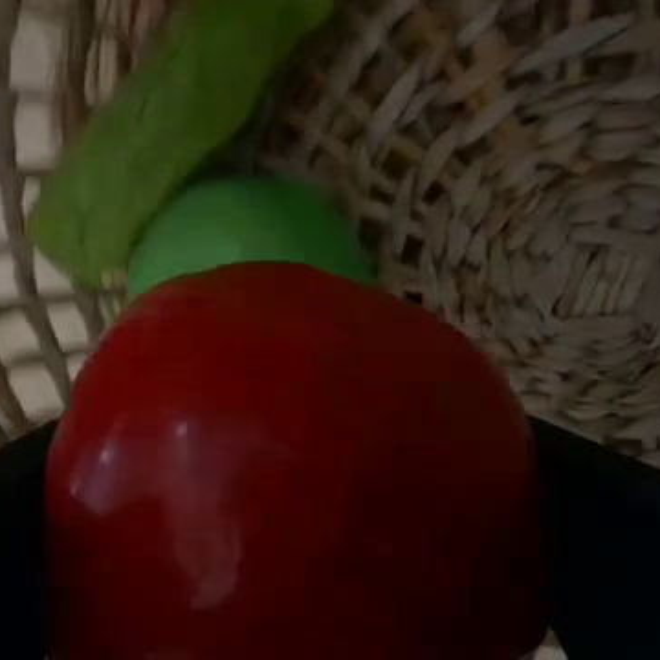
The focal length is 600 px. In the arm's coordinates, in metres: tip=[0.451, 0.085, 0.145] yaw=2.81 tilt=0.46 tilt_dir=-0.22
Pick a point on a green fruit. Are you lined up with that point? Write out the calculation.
Green fruit: pixel (235, 220)
Where the gripper would land: (304, 439)
Offset right in the picture ≈ -0.048 m
Offset up in the picture ≈ 0.024 m
Picture right, in the arm's axes = (cos(yaw), sin(yaw)) = (cos(2.81), sin(2.81)) = (-0.946, 0.326)
Picture up, in the arm's axes = (-sin(yaw), cos(yaw)) = (-0.326, -0.946)
Move = offset right × picture right + offset up × picture up = -0.048 × (-0.946, 0.326) + 0.024 × (-0.326, -0.946) = (0.038, -0.038) m
New position = tip + move = (0.451, 0.085) + (0.038, -0.038) = (0.489, 0.047) m
Distance to move = √(0.038² + (-0.038)²) = 0.054 m
Lined up (within 0.02 m)? 0.054 ≥ 0.02, so no
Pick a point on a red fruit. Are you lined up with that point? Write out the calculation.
Red fruit: pixel (292, 497)
Where the gripper would land: (304, 439)
Offset right in the picture ≈ 0.013 m (measured in the arm's xy plane; from this camera angle, the point appears left of the landing spot)
Offset up in the picture ≈ 0.017 m (measured in the arm's xy plane; from this camera angle, the point appears below the landing spot)
Picture right, in the arm's axes = (cos(yaw), sin(yaw)) = (cos(2.81), sin(2.81)) = (-0.946, 0.326)
Picture up, in the arm's axes = (-sin(yaw), cos(yaw)) = (-0.326, -0.946)
Move = offset right × picture right + offset up × picture up = 0.013 × (-0.946, 0.326) + 0.017 × (-0.326, -0.946) = (-0.018, -0.012) m
New position = tip + move = (0.451, 0.085) + (-0.018, -0.012) = (0.433, 0.073) m
Distance to move = √((-0.018)² + (-0.012)²) = 0.022 m
Lined up (within 0.02 m)? 0.022 ≥ 0.02, so no
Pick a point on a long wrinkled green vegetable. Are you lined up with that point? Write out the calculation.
Long wrinkled green vegetable: pixel (178, 109)
Where the gripper would land: (304, 439)
Offset right in the picture ≈ -0.073 m
Offset up in the picture ≈ 0.054 m
Picture right, in the arm's axes = (cos(yaw), sin(yaw)) = (cos(2.81), sin(2.81)) = (-0.946, 0.326)
Picture up, in the arm's axes = (-sin(yaw), cos(yaw)) = (-0.326, -0.946)
Move = offset right × picture right + offset up × picture up = -0.073 × (-0.946, 0.326) + 0.054 × (-0.326, -0.946) = (0.051, -0.075) m
New position = tip + move = (0.451, 0.085) + (0.051, -0.075) = (0.502, 0.010) m
Distance to move = √(0.051² + (-0.075)²) = 0.091 m
Lined up (within 0.02 m)? 0.091 ≥ 0.02, so no
